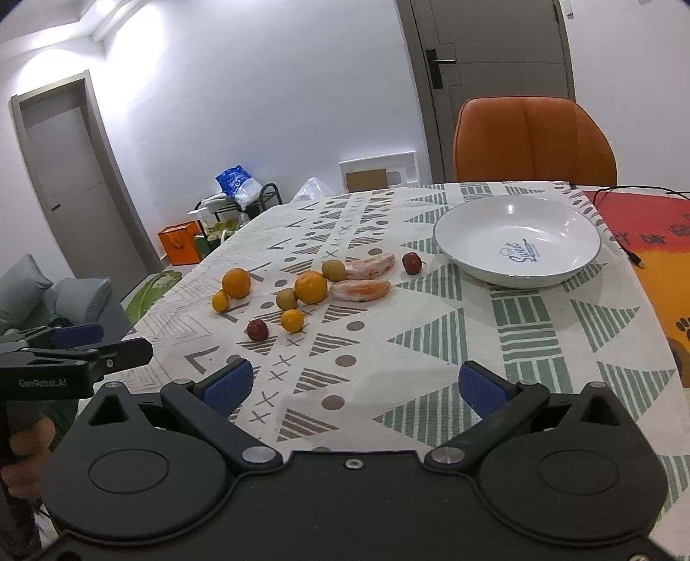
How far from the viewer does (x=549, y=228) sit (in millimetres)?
370

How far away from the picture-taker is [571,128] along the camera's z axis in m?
0.65

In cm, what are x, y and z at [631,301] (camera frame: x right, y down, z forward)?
(28.3, 1.7, 23.8)

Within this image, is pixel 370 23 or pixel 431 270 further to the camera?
pixel 370 23

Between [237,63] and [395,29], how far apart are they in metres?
1.00

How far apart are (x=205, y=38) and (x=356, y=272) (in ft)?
7.28

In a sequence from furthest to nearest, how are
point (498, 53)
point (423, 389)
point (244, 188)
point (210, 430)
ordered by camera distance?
point (244, 188), point (498, 53), point (423, 389), point (210, 430)

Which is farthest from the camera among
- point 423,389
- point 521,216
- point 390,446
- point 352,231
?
point 352,231

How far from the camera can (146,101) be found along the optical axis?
1.86 m

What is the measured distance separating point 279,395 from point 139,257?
2.98 m

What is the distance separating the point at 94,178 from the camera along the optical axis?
6.497 feet

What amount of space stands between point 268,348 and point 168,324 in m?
0.20

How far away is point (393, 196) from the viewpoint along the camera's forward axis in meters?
0.60

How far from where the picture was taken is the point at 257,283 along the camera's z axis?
0.45 metres

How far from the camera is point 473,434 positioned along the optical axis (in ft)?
0.20

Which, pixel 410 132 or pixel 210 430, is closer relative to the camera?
pixel 210 430

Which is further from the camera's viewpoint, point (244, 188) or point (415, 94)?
point (244, 188)

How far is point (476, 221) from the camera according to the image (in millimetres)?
413

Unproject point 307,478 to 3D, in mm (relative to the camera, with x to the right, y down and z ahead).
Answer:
(-9, 35, 50)

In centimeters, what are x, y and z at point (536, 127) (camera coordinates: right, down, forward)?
(49.7, -43.0, 70.0)

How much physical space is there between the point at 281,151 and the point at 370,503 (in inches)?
83.37

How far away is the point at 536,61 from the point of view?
1.18 meters

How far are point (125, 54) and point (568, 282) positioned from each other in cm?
314.8
